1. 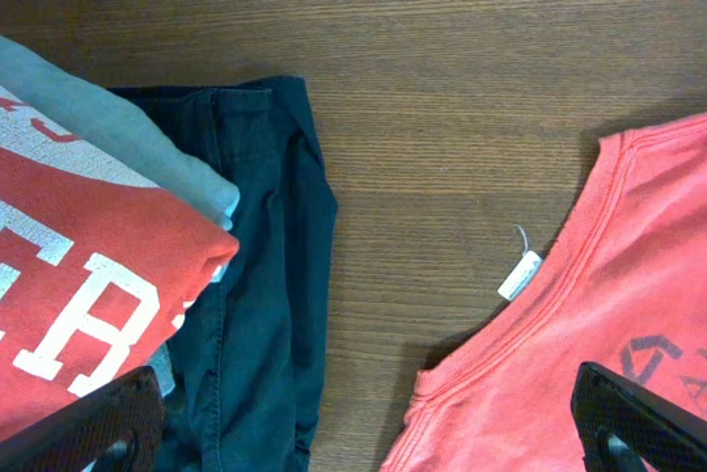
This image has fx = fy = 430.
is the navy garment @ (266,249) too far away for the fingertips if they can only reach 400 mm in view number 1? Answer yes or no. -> no
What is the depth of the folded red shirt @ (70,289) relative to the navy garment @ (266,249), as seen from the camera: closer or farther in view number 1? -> closer
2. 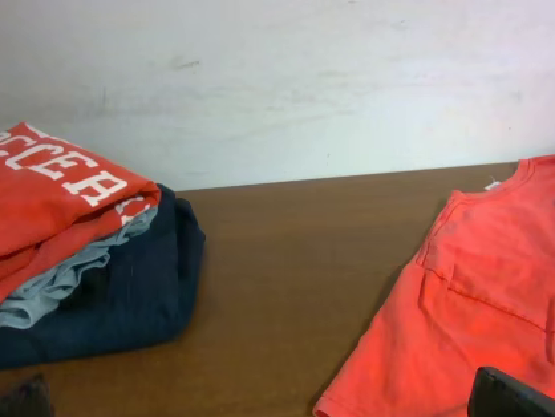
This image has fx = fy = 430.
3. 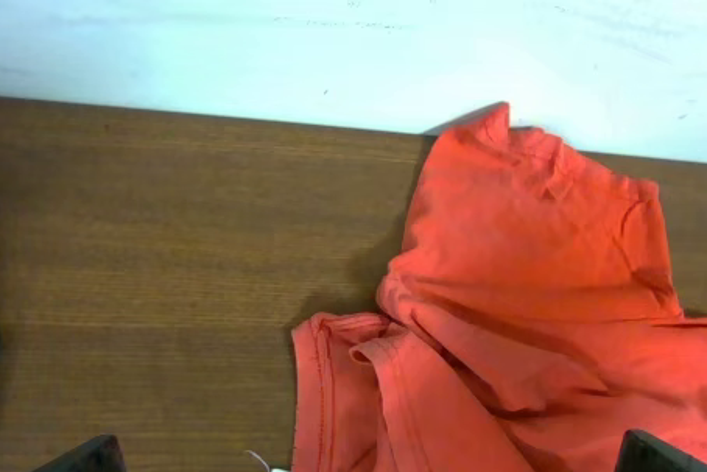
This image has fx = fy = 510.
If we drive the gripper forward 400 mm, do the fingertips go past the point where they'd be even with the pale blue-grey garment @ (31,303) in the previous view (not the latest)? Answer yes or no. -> yes
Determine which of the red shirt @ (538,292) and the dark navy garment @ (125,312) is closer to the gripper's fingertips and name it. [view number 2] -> the dark navy garment
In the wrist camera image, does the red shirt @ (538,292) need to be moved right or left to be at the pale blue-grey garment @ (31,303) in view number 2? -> left
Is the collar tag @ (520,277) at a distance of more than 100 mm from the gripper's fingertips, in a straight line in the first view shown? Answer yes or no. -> yes
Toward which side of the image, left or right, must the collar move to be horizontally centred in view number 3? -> left
